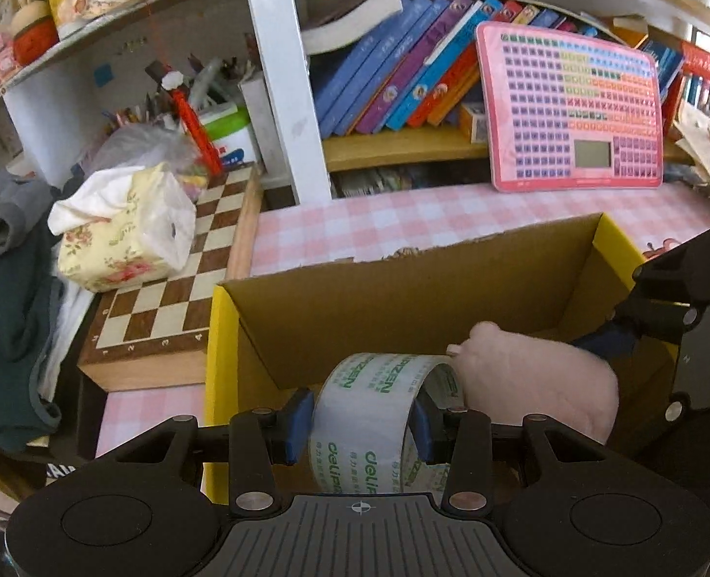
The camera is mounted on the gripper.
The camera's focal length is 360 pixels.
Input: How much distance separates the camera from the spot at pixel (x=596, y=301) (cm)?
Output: 21cm
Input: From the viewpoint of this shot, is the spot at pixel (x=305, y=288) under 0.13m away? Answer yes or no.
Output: no
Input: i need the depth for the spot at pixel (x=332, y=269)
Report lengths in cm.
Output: 18cm
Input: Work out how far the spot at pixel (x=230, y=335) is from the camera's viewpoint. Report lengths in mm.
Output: 173mm
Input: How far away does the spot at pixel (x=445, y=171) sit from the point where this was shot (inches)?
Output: 18in
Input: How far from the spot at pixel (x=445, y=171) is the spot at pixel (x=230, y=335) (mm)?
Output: 393mm
